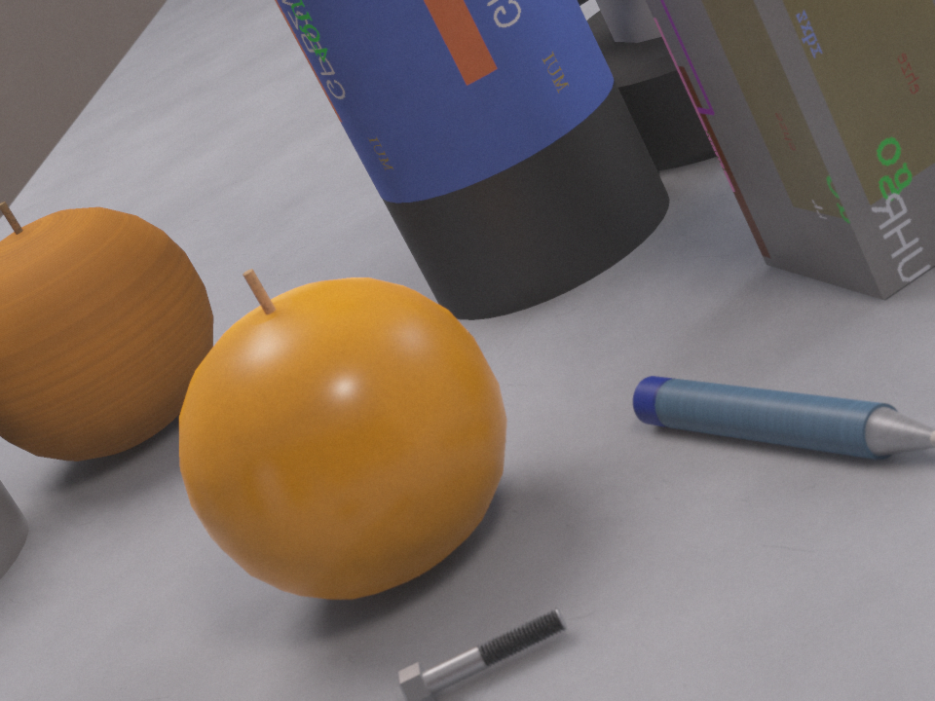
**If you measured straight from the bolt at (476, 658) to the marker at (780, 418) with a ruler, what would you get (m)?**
Roughly 0.079 metres

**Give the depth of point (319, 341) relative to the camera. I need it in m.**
Roughly 0.375 metres

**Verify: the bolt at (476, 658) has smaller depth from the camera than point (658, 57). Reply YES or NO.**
YES

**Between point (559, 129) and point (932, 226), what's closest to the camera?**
Point (932, 226)

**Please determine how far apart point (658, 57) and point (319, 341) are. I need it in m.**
Roughly 0.204 metres

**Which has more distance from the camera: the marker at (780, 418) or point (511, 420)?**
Point (511, 420)

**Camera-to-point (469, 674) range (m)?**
Roughly 0.353 metres

